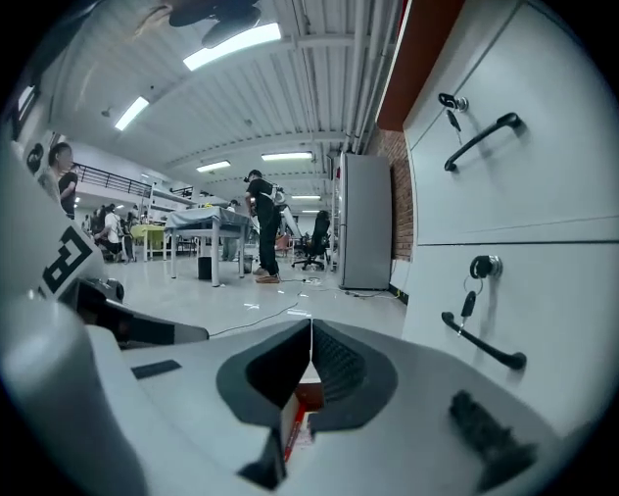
closer to camera: point (224, 179) or point (241, 151)?
(1) point (224, 179)
(2) point (241, 151)
Answer:
2
Measure point (224, 179) to point (329, 149), straight line.
(1) 28.8 meters
(2) 3.6 meters
(3) 7.2 meters
(4) 14.4 meters
Answer:
2
camera to point (187, 217) distance pls
(1) 4.9 meters
(2) 9.7 meters
(3) 1.3 meters
(4) 2.5 meters
Answer:
3
How much extra distance from the camera does point (273, 175) have compared with point (201, 141)?
(1) 0.4 meters
(2) 0.8 meters
(3) 3.3 meters
(4) 1.6 meters
Answer:
4
